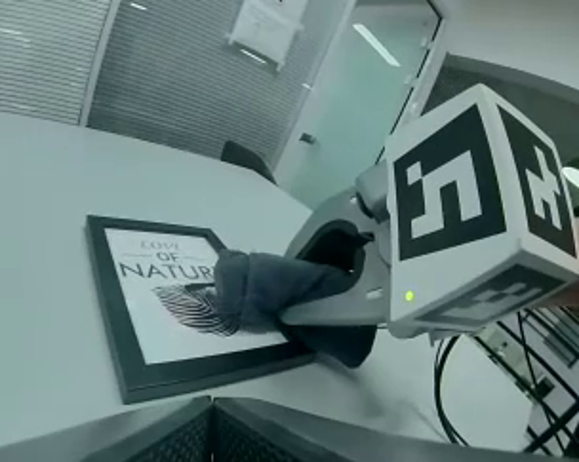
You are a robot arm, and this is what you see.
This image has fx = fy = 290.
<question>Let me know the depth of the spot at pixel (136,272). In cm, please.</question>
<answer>It's 20.8 cm away.</answer>
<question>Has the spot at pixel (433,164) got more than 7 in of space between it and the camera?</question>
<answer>no</answer>
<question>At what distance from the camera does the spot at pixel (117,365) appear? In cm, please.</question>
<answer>I'd say 12.9 cm.</answer>
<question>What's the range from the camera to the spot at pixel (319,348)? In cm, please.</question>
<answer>It's 23.6 cm away.</answer>
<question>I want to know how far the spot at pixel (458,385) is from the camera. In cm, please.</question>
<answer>Looks like 35.4 cm.</answer>
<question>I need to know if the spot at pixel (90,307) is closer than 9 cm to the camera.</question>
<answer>no</answer>
